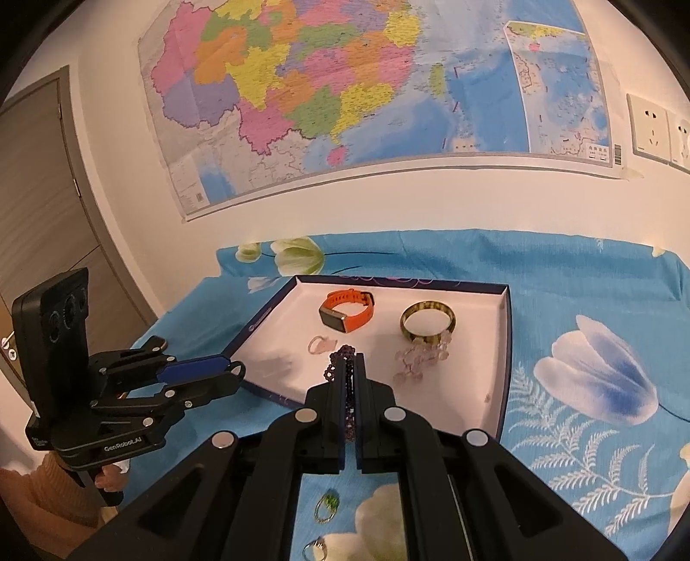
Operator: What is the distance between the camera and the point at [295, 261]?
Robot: Looks like 49.8 centimetres.
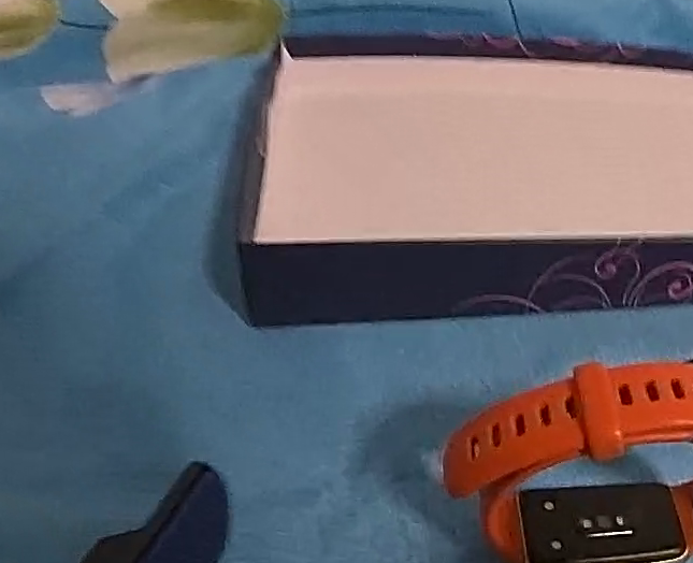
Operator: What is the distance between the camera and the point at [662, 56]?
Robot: Looks like 33.7 centimetres.
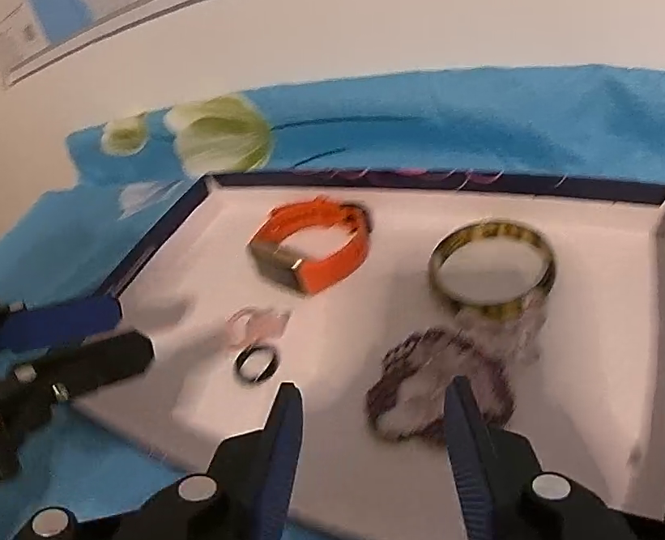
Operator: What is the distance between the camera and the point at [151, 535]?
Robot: Looks like 6.6 centimetres.
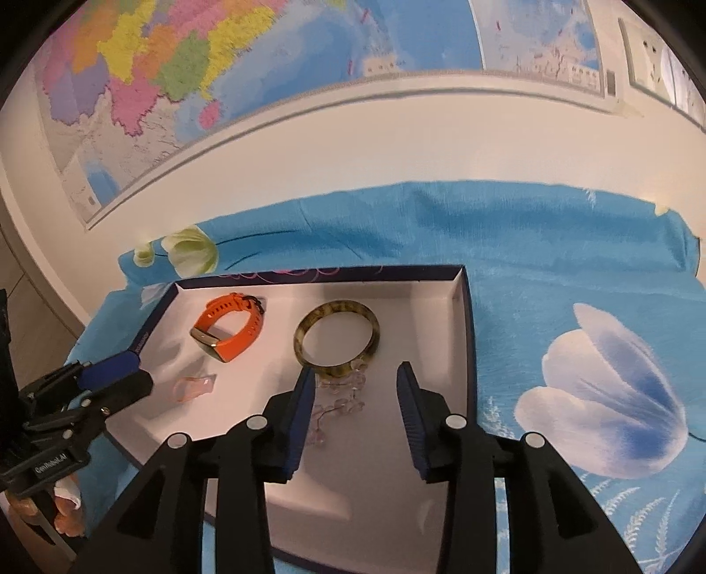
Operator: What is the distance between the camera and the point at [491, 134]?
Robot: Looks like 19.0 centimetres.
